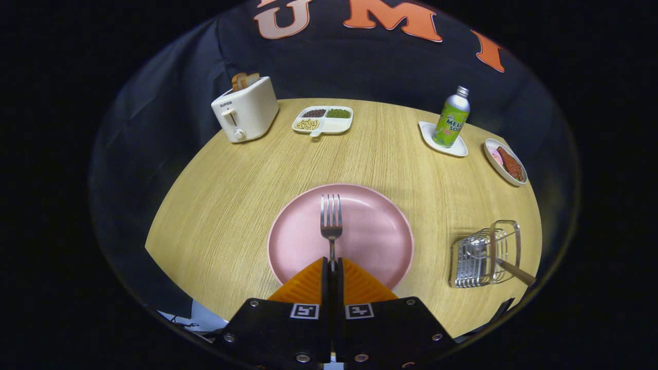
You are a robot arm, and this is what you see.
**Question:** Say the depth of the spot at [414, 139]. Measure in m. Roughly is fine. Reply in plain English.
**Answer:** Close to 0.37 m.

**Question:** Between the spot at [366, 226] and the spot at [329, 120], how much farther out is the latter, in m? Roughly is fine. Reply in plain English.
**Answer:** I'd say 0.17 m.

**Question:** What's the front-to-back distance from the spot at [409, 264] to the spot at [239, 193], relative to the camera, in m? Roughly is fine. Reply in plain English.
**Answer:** The spot at [239, 193] is farther by 0.11 m.

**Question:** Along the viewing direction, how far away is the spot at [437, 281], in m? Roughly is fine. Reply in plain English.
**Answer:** 0.18 m or so.

